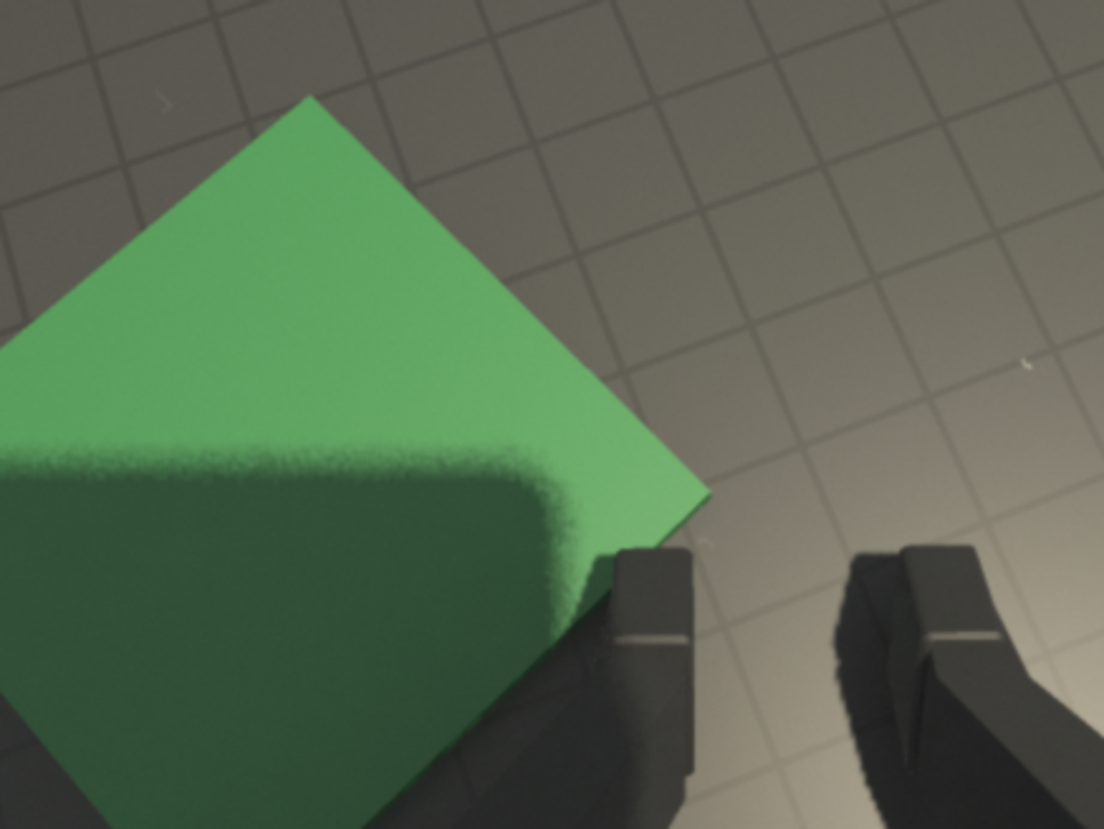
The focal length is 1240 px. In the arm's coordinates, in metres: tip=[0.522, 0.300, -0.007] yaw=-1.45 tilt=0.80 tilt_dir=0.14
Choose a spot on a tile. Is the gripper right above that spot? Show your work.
Tile: pixel (276, 514)
Where the gripper would land if lowered straight down: (790, 621)
Gap right in the image ~ -0.061 m
Gap up in the image ~ 0.013 m
Image right, in the arm's axes = (cos(yaw), sin(yaw)) = (cos(-1.45), sin(-1.45)) = (0.121, -0.993)
Image up, in the arm's axes = (-sin(yaw), cos(yaw)) = (0.993, 0.121)
Move = gap right * image right + gap up * image up = -0.061 * (0.121, -0.993) + 0.013 * (0.993, 0.121) = (0.006, 0.062) m
New position = tip + move = (0.522, 0.300) + (0.006, 0.062) = (0.528, 0.362) m
Distance to move = sqrt(0.006**2 + 0.062**2) = 0.062 m
Lined up (within 0.02 m)? 0.062 >= 0.02, so no
